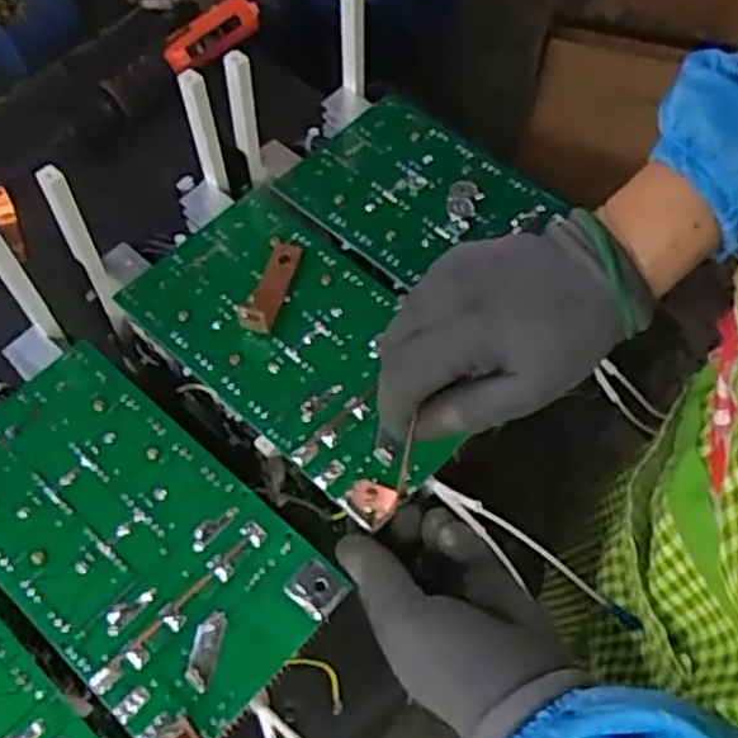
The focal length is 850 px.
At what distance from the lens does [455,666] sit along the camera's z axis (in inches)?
15.64

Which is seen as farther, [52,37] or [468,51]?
[468,51]

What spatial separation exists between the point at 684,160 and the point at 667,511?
0.159 m

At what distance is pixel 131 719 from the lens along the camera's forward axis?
1.362 ft

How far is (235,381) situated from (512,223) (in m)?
0.213

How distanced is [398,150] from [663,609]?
1.140ft

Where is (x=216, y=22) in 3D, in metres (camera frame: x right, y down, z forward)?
(-0.147, -0.333, 0.800)

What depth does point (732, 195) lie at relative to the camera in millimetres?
376

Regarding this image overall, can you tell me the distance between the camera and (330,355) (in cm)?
51.7

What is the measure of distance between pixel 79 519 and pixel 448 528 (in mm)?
201

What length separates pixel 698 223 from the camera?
1.240ft

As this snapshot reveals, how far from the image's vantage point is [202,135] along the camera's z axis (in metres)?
0.549

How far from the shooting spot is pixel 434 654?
405 mm

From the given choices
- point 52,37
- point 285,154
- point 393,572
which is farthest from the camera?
point 52,37

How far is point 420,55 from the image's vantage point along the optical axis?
184.9cm

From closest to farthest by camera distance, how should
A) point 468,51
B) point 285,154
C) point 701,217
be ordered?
1. point 701,217
2. point 285,154
3. point 468,51

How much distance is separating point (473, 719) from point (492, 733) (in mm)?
13

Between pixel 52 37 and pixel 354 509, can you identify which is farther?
pixel 52 37

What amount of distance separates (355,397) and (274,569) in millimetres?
110

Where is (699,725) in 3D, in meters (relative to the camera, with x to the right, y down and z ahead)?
(0.130, 0.140, 0.342)

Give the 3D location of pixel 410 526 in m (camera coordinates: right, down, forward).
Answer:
(0.022, 0.086, 0.470)

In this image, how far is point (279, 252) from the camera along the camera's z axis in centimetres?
55.3

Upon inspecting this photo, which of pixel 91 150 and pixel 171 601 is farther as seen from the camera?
pixel 91 150
